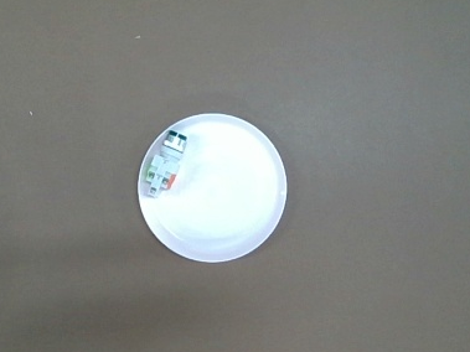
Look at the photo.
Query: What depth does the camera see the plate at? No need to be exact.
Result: ~612 mm
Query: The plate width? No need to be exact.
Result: ~185 mm
